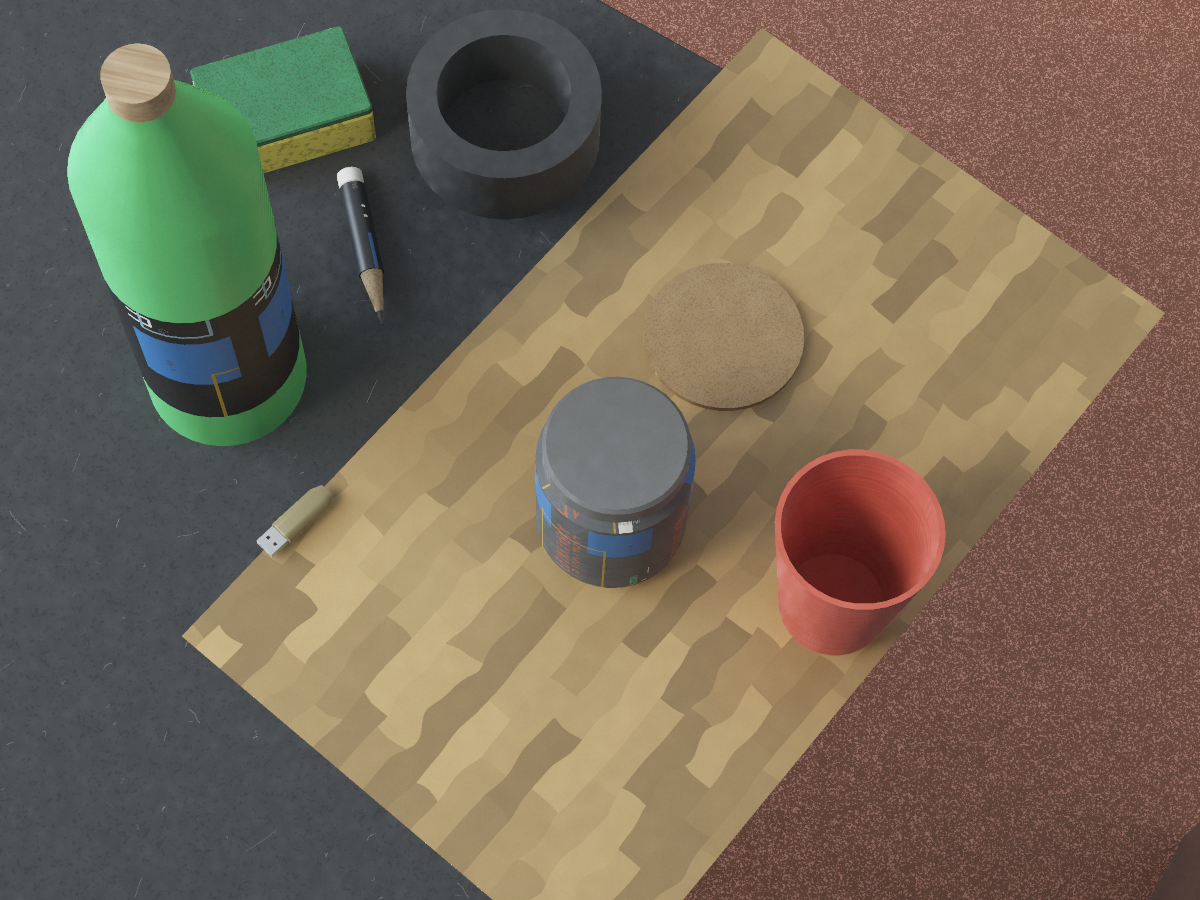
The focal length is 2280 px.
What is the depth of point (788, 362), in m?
1.275
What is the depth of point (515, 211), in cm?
130.3
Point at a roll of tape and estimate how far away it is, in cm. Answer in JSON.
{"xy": [495, 58], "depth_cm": 132.4}
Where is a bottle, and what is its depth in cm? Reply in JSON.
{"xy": [189, 250], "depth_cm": 104.5}
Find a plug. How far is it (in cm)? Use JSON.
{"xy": [296, 520], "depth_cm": 122.6}
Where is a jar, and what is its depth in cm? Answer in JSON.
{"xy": [613, 482], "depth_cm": 113.2}
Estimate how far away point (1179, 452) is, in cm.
212.5
